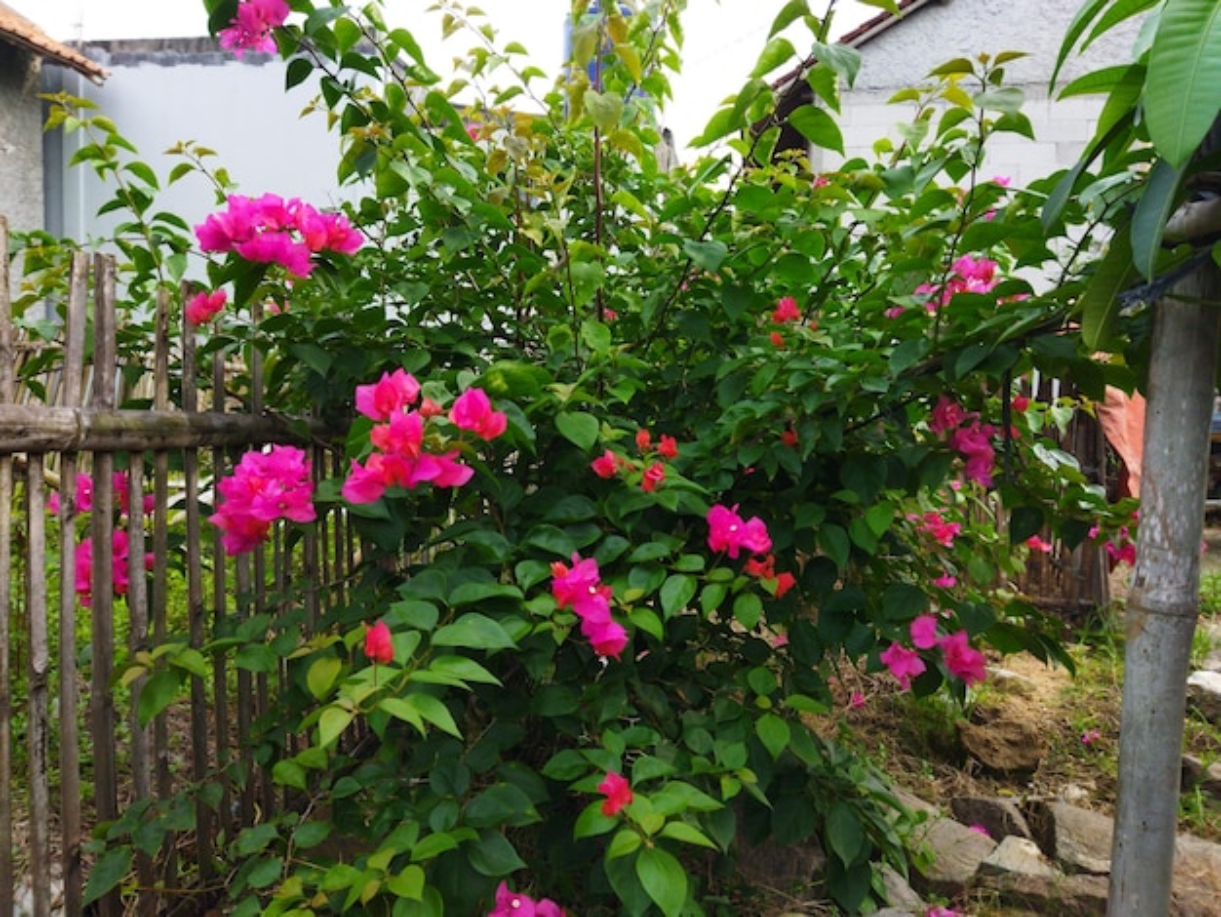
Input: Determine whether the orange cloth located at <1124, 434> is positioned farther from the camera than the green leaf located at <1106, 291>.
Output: yes
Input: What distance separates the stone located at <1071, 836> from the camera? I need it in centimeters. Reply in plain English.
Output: The z-distance from the camera to the stone located at <1071, 836> is 311.4 centimeters.
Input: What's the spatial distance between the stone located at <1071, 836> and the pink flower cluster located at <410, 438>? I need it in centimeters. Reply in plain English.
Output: The vector from the stone located at <1071, 836> to the pink flower cluster located at <410, 438> has a length of 202.2 centimeters.
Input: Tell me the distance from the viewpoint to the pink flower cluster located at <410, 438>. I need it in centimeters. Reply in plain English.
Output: The camera sees the pink flower cluster located at <410, 438> at a depth of 197.1 centimeters.
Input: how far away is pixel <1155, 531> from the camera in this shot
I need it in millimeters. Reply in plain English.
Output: From the viewpoint of this photo, pixel <1155, 531> is 1900 millimeters away.
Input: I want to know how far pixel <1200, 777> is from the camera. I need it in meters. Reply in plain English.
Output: The depth of pixel <1200, 777> is 3.547 meters.
